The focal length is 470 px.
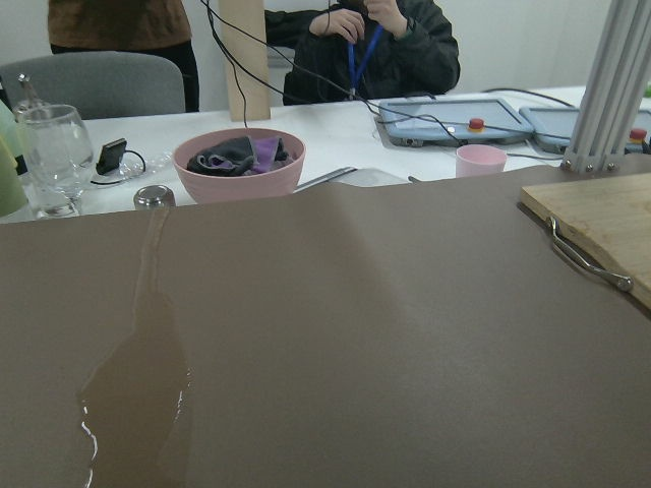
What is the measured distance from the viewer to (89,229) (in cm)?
50.5

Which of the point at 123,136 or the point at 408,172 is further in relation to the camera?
the point at 123,136

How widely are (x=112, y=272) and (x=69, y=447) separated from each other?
0.184 metres

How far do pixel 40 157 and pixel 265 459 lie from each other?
0.456 metres

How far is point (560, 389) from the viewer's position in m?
0.326

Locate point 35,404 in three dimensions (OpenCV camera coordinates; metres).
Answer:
(-0.197, 0.106, 0.318)

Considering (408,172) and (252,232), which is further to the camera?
(408,172)

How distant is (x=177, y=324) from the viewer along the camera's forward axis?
38.2cm

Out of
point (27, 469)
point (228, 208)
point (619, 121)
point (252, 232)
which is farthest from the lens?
point (619, 121)

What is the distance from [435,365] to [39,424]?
0.270m

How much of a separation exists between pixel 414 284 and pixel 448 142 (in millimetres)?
604

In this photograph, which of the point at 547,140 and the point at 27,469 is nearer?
the point at 27,469

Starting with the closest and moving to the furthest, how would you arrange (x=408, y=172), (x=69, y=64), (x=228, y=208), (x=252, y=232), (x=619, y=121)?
(x=252, y=232)
(x=228, y=208)
(x=619, y=121)
(x=408, y=172)
(x=69, y=64)

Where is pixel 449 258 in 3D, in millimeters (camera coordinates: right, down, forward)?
(119, 12, 456)

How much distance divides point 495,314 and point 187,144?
53.7cm

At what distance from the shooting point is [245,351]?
1.173 ft

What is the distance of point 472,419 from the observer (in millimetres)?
307

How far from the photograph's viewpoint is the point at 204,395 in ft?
1.062

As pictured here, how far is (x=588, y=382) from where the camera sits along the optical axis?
0.331 m

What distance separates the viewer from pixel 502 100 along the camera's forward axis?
1125mm

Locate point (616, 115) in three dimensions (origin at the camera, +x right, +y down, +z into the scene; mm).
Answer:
(352, -159, 571)

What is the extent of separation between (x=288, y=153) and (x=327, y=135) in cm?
31.3

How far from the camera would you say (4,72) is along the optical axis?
106.3 cm
